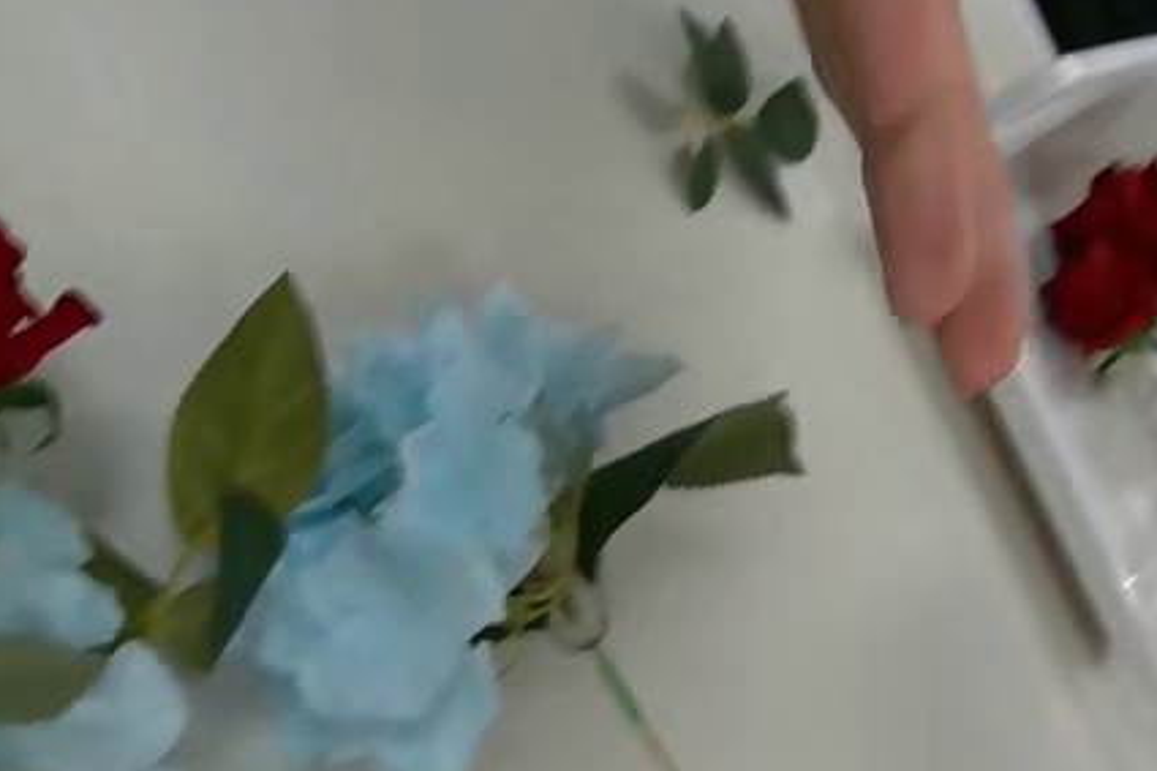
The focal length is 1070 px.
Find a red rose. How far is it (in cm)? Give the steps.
Pixel: (1095, 301)
Opposite edges: (1065, 262), (1137, 334)
Span in pixels = sqrt((1137 - 1065)^2 + (334 - 262)^2) = 102 px
True span ≈ 6.3 cm
Depth = focal length * true span / span in pixels = 1070 * 6.3 / 102 = 66.1 cm
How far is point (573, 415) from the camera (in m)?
0.34
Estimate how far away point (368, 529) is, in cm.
27.8
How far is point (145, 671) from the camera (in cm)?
23.2
